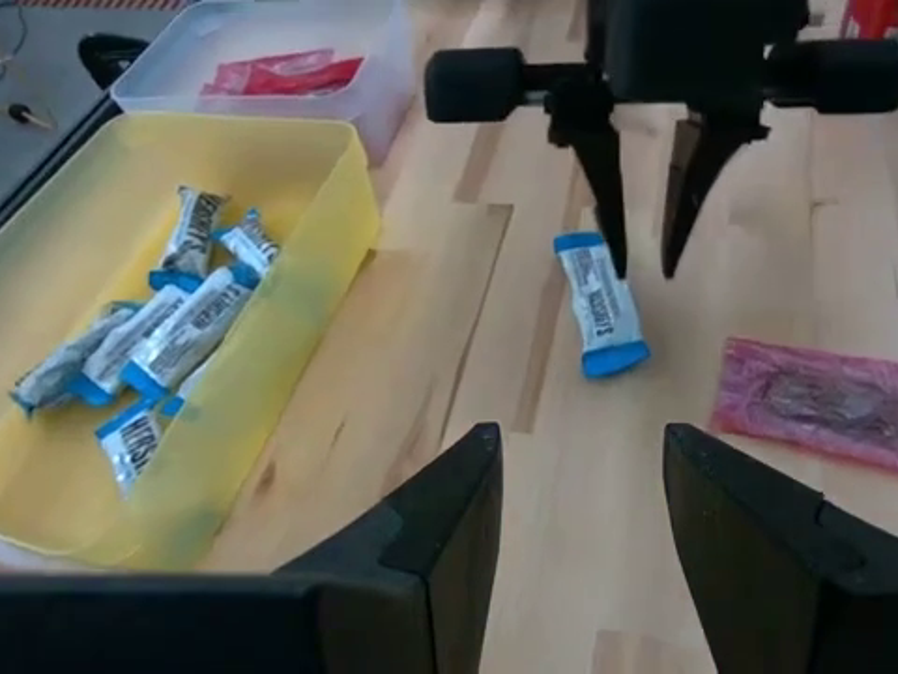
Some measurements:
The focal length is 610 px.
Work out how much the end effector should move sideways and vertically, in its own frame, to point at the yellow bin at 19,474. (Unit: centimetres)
28.3 to the left; 12.0 down
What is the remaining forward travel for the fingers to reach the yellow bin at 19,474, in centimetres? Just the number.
17.9
